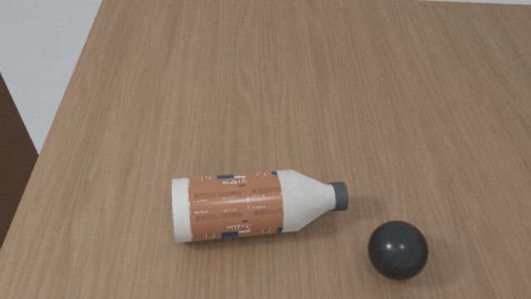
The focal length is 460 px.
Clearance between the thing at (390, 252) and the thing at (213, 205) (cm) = 3
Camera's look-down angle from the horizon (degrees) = 48
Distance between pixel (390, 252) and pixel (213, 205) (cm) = 17
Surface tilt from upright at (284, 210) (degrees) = 38
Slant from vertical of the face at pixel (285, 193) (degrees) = 69
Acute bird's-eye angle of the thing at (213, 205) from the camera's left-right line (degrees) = 8
